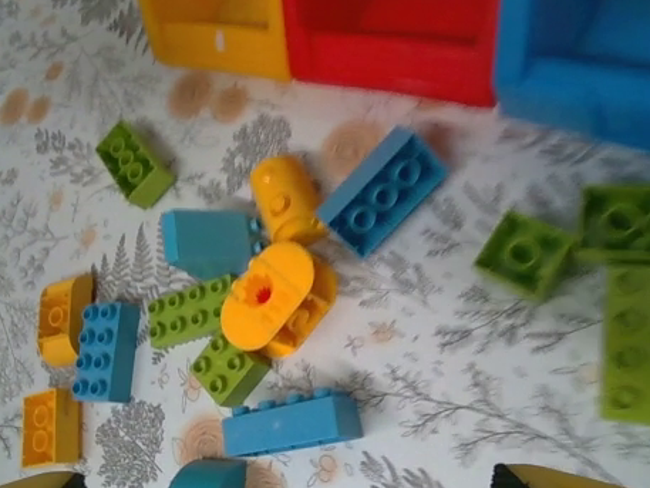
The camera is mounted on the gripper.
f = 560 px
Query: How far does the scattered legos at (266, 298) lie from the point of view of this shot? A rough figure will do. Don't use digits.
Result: Twelve inches
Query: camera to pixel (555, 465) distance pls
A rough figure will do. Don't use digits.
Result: Nine inches
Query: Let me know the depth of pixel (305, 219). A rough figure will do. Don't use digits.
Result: Twelve inches
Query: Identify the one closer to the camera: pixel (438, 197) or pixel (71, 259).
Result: Pixel (438, 197)
